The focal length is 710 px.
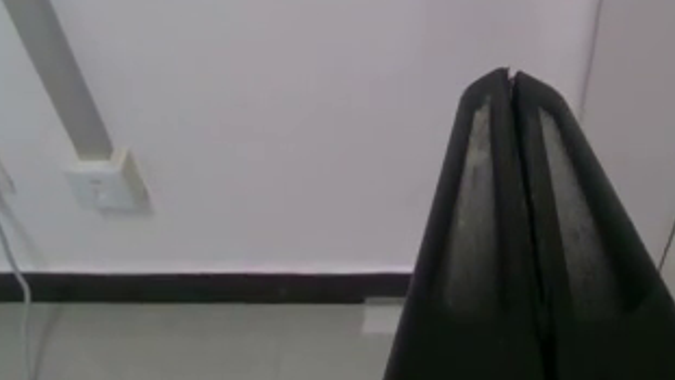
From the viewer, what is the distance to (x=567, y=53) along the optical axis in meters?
0.790

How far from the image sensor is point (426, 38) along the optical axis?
0.798 m

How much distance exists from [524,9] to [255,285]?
64.0cm

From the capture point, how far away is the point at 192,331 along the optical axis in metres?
1.198

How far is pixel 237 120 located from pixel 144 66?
0.418ft

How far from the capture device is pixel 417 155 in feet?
3.086

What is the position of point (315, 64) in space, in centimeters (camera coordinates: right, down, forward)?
(-2.4, -15.0, 84.5)

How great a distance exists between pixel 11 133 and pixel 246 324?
0.447 m

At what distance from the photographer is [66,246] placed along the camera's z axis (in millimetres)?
1166

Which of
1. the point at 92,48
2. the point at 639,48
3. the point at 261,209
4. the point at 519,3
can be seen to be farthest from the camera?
the point at 261,209

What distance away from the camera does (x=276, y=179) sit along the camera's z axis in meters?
1.005

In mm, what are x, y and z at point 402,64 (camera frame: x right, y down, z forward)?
(77, -149, 829)

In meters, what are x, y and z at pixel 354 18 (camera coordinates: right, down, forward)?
(0.020, -0.193, 0.791)

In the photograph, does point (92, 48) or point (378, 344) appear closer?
point (92, 48)

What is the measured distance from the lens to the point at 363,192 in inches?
39.71

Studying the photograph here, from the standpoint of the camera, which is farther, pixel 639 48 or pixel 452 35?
pixel 452 35

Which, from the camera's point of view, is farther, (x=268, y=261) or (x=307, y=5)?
(x=268, y=261)

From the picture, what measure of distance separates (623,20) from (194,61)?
493 millimetres

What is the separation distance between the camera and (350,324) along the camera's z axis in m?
1.169

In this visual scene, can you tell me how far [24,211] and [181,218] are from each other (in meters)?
0.223

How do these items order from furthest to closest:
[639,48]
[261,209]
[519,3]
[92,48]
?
[261,209] > [92,48] > [519,3] > [639,48]

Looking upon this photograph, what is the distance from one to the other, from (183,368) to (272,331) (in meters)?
0.141

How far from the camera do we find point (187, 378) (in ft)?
3.785
